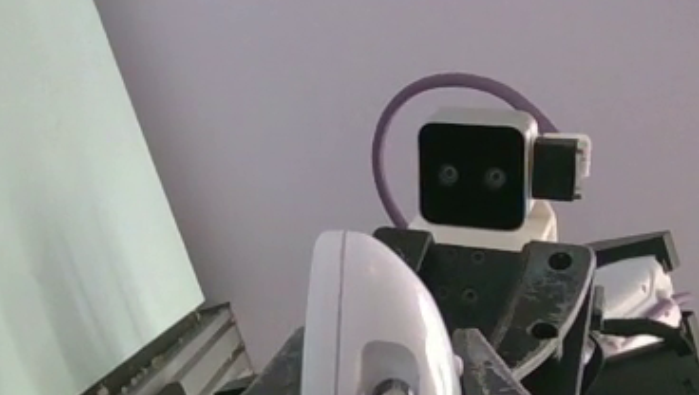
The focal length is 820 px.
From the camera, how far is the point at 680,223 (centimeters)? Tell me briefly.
Seen from the camera, the point at 680,223 lies at a depth of 80.2 cm.
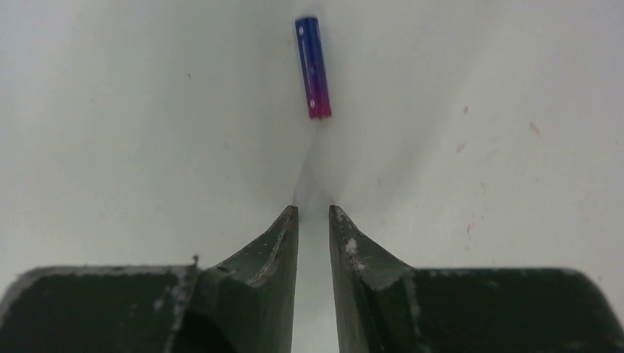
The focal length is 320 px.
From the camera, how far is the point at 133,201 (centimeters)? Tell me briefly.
Seen from the camera, the point at 133,201 lies at a depth of 14.9 cm.
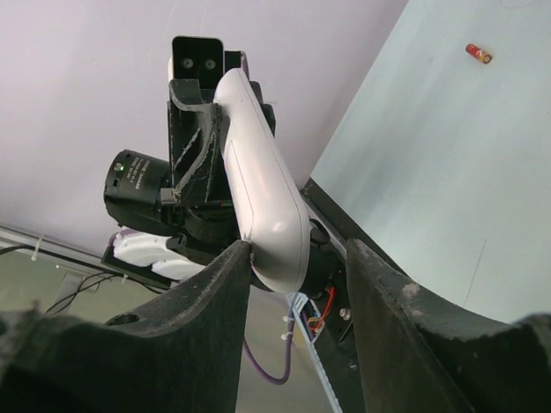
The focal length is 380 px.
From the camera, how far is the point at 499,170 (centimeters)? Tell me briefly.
Seen from the camera, the point at 499,170 lies at a depth of 33.0 cm.
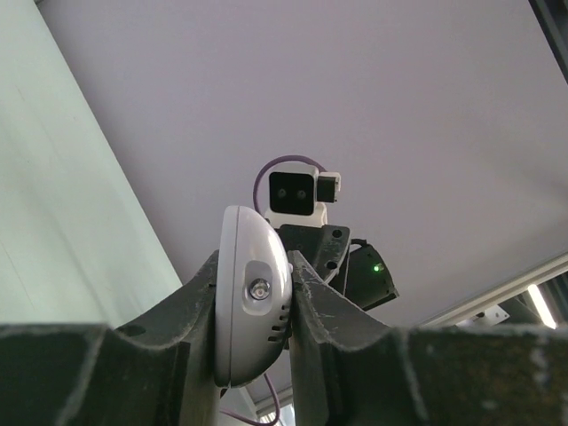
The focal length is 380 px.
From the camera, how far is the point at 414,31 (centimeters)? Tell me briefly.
Seen from the camera, the point at 414,31 lies at a depth of 81.7 cm.
